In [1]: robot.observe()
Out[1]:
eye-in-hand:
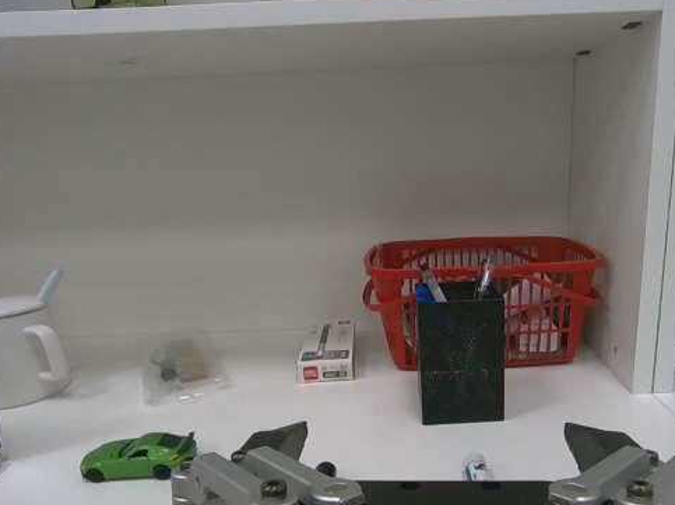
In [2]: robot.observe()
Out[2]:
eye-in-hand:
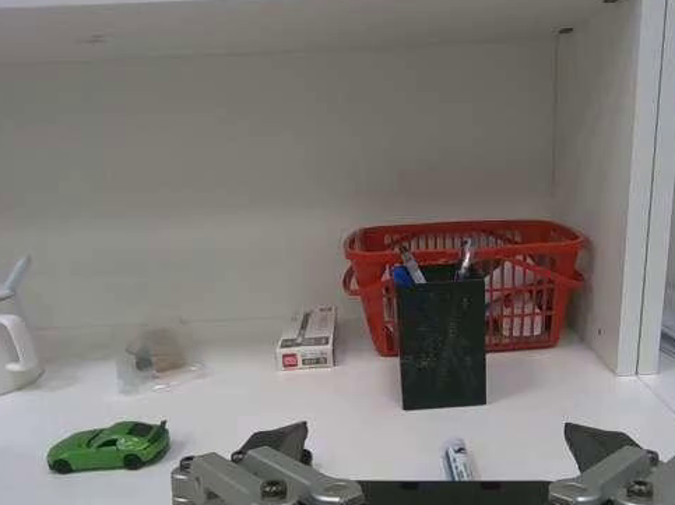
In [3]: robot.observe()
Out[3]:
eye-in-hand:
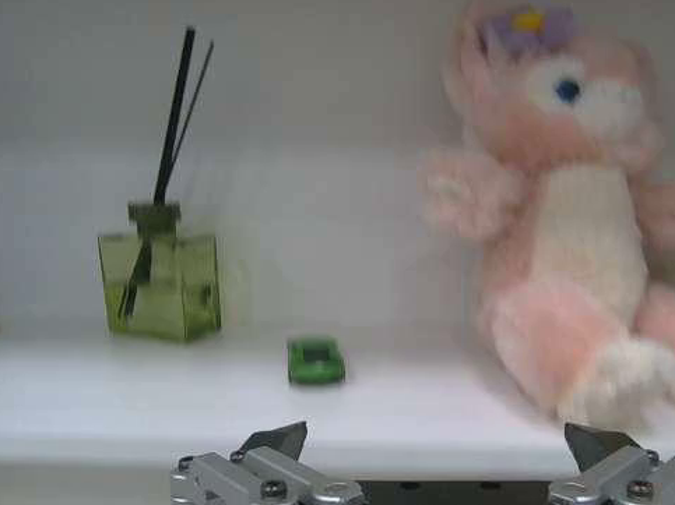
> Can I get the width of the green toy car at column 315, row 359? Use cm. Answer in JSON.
{"value_cm": 3.9}
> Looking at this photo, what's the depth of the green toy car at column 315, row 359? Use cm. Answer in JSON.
{"value_cm": 38.0}
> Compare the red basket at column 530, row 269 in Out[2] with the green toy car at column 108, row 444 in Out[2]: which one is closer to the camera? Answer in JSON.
{"value": "green toy car"}
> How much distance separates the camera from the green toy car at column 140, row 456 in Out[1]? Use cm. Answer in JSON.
{"value_cm": 40.4}
